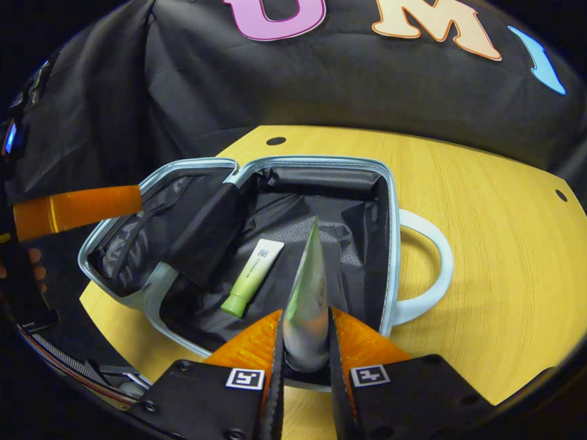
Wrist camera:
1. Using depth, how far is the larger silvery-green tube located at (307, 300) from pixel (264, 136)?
Approx. 59.4 cm
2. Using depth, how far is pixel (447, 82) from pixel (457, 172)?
Approx. 28.3 cm
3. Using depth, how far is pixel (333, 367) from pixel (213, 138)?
Approx. 82.9 cm
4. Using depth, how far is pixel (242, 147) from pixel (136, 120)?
Approx. 45.6 cm
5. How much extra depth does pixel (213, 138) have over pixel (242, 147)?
Approx. 14.4 cm
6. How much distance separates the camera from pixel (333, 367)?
Approx. 7.3 cm
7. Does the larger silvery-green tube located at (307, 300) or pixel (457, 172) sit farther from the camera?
Pixel (457, 172)
